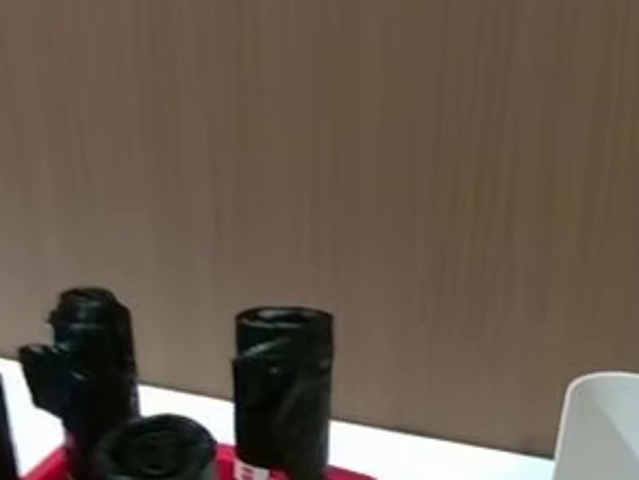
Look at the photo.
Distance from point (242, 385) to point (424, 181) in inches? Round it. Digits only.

9

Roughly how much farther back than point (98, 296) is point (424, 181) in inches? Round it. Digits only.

5

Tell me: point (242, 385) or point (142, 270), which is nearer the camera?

point (242, 385)

